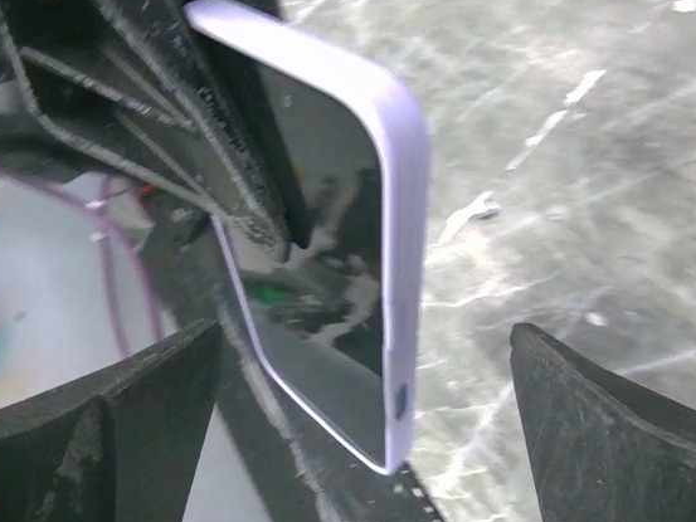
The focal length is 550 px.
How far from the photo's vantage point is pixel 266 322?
0.620 ft

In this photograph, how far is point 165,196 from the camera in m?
0.458

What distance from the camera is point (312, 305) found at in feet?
0.496

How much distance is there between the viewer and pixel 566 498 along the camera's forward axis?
100 mm

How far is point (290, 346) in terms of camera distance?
7.17 inches

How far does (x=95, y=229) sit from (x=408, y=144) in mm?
514

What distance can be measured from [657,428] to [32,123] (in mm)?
391

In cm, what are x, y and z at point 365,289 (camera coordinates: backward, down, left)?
(-12.4, 0.7, -0.4)

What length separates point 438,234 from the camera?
0.985 ft

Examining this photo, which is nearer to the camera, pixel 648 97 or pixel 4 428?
pixel 4 428

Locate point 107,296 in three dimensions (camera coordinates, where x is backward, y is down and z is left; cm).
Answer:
(-52.3, 3.3, 22.3)

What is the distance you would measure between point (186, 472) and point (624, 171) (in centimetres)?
21.6

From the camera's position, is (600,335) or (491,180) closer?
(600,335)

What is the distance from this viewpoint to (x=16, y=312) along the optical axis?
659 millimetres

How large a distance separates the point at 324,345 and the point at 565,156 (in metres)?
0.166

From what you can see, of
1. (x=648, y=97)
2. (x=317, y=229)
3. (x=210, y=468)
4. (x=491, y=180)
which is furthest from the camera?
(x=210, y=468)

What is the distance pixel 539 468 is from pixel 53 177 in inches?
15.56

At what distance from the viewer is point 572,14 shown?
25.7 centimetres

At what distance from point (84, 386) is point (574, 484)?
0.090 m

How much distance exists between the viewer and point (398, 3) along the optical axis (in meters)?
0.326

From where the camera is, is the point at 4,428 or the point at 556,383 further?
the point at 556,383

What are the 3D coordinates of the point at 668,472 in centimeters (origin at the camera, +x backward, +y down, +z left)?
(-6.3, 2.6, -3.9)

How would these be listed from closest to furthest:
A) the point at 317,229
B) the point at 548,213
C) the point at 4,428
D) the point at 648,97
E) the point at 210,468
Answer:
the point at 4,428 → the point at 317,229 → the point at 648,97 → the point at 548,213 → the point at 210,468
